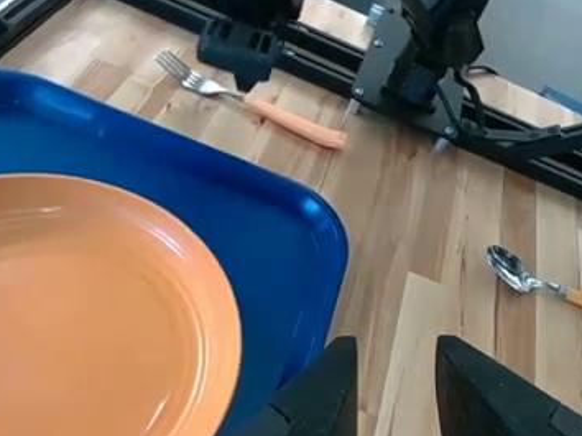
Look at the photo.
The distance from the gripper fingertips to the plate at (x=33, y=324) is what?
About 12.8 inches
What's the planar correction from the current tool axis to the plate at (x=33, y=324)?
Left: 8.7 inches, then down: 3.8 inches
